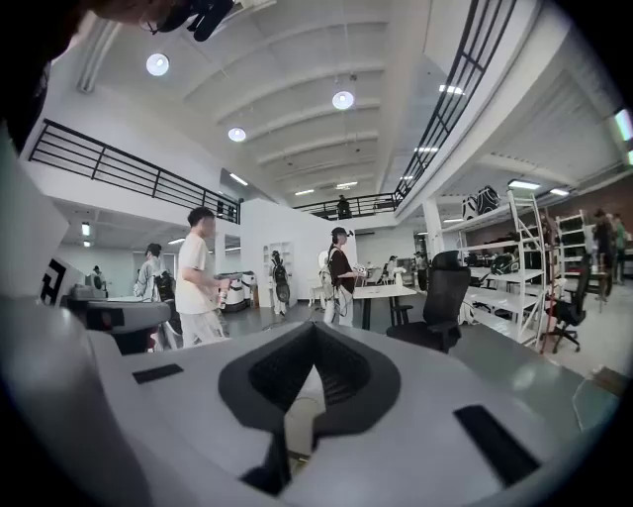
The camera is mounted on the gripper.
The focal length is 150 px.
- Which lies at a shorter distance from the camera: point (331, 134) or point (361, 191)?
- That's point (331, 134).
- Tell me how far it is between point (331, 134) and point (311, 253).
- Approximately 451 centimetres.
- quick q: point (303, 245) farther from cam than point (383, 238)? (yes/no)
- no
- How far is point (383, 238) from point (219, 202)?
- Looks like 616 centimetres.
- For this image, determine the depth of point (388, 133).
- Depth: 386 centimetres.
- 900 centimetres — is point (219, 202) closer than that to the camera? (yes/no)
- yes
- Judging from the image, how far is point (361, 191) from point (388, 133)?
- roughly 426 centimetres
